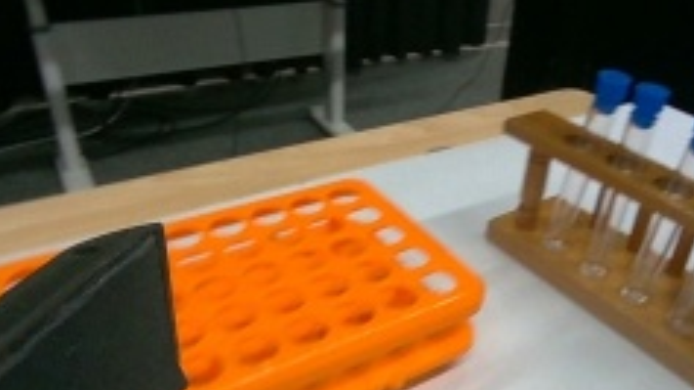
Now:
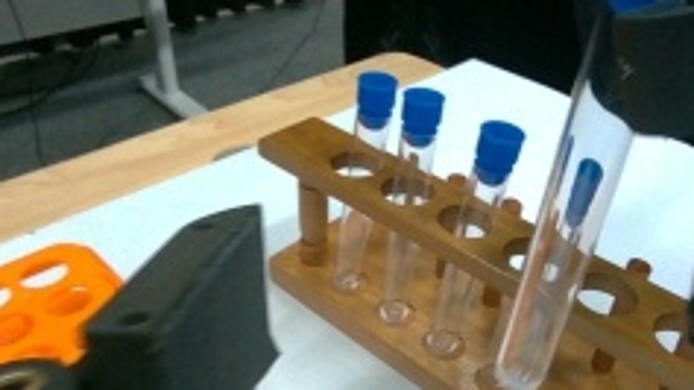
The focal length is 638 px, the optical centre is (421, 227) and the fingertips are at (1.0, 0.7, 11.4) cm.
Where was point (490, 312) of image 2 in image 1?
[674, 281]
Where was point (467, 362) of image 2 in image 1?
[655, 312]
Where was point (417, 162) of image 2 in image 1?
[638, 142]
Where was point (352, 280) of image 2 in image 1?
[558, 244]
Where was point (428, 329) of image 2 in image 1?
[622, 286]
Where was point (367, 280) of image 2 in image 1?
[570, 245]
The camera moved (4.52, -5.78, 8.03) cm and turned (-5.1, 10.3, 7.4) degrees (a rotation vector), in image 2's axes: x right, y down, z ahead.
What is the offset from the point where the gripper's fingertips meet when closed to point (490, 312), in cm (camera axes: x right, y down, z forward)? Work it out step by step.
Match in image 1: (674, 281)
Lens distortion: small
Corrected for the turn = (674, 281) rotated by (5.1, -10.3, -7.4) degrees = (550, 199)
Shift in y = 199 − 312 = -113 px
Pixels from centre = 199 − 227 = -28 px
Depth = (focal length × move down − pixels from centre × move ahead) / shift = (638 × (-5.78) − (-28) × 8.03) / (-113) = (-3687.64 − (-224.84)) / (-113) = -3462.8 / (-113) = 30.6 cm
Right of the camera = (x − centre x) × depth / focal length = (490 − 421) × 30.6 / 638 = 3.3 cm
Down from the camera = (y − centre y) × depth / focal length = (312 − 227) × 30.6 / 638 = 4.1 cm
From the fingertips = (right, down, depth) − fingertips = (3.3, 4.1, 30.6) − (1.0, 0.7, 11.4) = (2.3, 3.4, 19.2) cm
Would the fingertips close on that exact spot? no
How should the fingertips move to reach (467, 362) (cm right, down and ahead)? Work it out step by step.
Match in image 1: (655, 312)
Lens distortion: small
Corrected for the turn = (655, 312) rotated by (5.1, -10.3, -7.4) degrees = (536, 230)
Shift in y = 230 − 362 = -132 px
Pixels from centre = 230 − 227 = 3 px
Depth = (focal length × move down − pixels from centre × move ahead) / shift = (638 × (-5.78) − 3 × 8.03) / (-132) = (-3687.64 − 24.09) / (-132) = -3711.73 / (-132) = 28.1 cm
Right of the camera = (x − centre x) × depth / focal length = (467 − 421) × 28.1 / 638 = 2.0 cm
Down from the camera = (y − centre y) × depth / focal length = (362 − 227) × 28.1 / 638 = 5.9 cm
From the fingertips = (right, down, depth) − fingertips = (2.0, 5.9, 28.1) − (1.0, 0.7, 11.4) = (1.0, 5.2, 16.7) cm
Would the fingertips close on that exact spot? no
